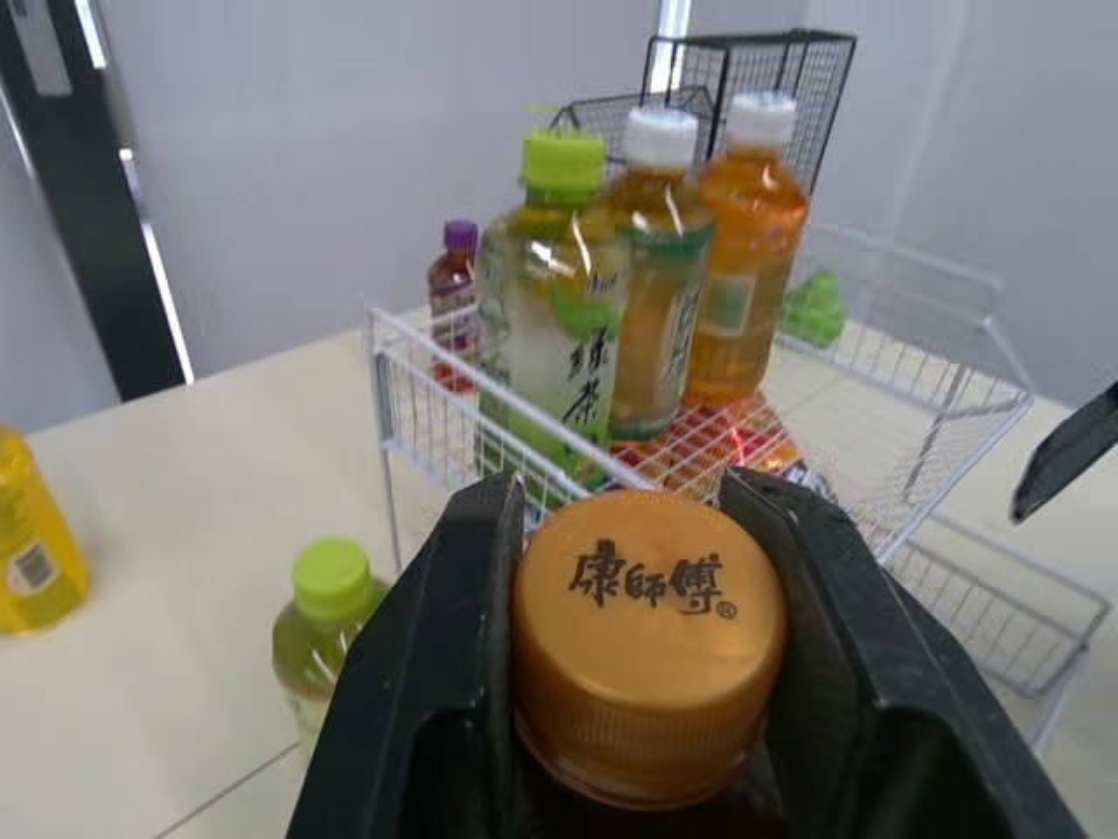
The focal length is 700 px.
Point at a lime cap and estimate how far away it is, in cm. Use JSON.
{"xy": [565, 158], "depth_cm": 22.5}
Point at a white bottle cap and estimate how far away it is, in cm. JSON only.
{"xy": [661, 135], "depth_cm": 25.9}
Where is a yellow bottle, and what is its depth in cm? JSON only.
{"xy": [755, 200], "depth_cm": 30.6}
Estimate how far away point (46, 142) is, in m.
0.609
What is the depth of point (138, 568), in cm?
45.5
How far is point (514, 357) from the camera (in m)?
0.252
